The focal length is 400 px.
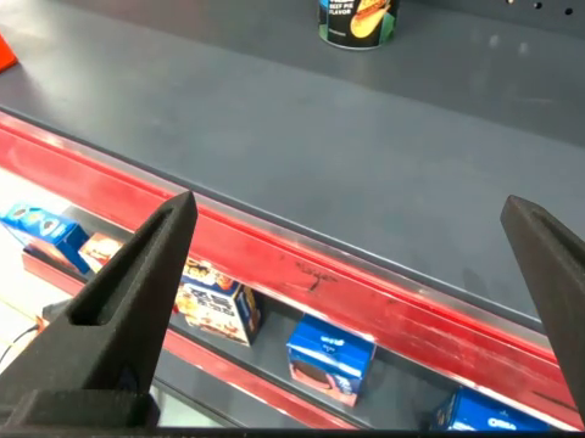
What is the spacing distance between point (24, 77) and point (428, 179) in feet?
1.075

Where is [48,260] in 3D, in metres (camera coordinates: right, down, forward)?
(-0.396, 0.069, 0.680)

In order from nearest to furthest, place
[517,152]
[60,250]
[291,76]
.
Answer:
[517,152], [291,76], [60,250]

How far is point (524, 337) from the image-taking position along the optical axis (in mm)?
197

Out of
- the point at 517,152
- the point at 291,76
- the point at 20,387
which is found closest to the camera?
the point at 20,387

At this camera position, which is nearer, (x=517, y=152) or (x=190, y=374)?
(x=517, y=152)

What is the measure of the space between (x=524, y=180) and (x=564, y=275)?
197 millimetres

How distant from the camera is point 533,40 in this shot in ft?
1.149

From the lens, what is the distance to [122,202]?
0.920 ft

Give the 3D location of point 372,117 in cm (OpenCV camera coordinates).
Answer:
(6.1, -7.7, 29.8)

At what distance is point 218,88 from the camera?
1.063 ft

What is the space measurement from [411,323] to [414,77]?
0.209 metres

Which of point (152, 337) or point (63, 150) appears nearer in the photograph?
point (152, 337)

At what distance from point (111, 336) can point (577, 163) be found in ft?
0.997

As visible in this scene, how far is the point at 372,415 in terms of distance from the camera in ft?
1.617

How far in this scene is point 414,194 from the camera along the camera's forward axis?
254 millimetres

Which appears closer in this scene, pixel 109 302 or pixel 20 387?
pixel 20 387

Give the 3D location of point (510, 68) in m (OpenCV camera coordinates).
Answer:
(0.190, -0.131, 0.330)

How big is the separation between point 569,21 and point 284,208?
0.315 m

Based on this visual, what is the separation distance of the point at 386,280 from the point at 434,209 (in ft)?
0.197

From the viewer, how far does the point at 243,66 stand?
341 millimetres

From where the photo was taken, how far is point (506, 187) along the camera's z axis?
0.830 ft

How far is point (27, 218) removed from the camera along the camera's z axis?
651 mm
